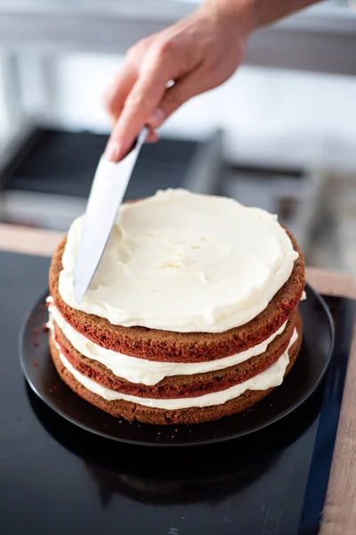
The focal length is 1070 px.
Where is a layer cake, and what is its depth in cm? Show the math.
Position in the image: (179, 309)
Endpoints: (52, 359), (302, 261)
Size in the image = sqrt((302 - 52)**2 + (359 - 261)**2) = 269 px
Real size ~ 22.2 cm
Depth = focal length * real size / size in the image = 1070 * 22.2 / 269 = 88.3 cm
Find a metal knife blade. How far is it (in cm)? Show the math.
Position in the image: (102, 214)
Endpoints: (76, 300), (145, 127)
Size in the image = sqrt((145 - 76)**2 + (300 - 127)**2) = 186 px
Real size ~ 15.6 cm
Depth = focal length * real size / size in the image = 1070 * 15.6 / 186 = 89.7 cm
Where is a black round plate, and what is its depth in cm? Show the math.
Position in the image: (182, 433)
Endpoints: (38, 393), (321, 377)
Size in the image = sqrt((321 - 38)**2 + (393 - 377)**2) = 283 px
Real size ~ 24.2 cm
Depth = focal length * real size / size in the image = 1070 * 24.2 / 283 = 91.5 cm
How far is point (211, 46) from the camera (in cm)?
100.1
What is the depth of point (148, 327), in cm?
85.0
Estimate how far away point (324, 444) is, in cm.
88.8
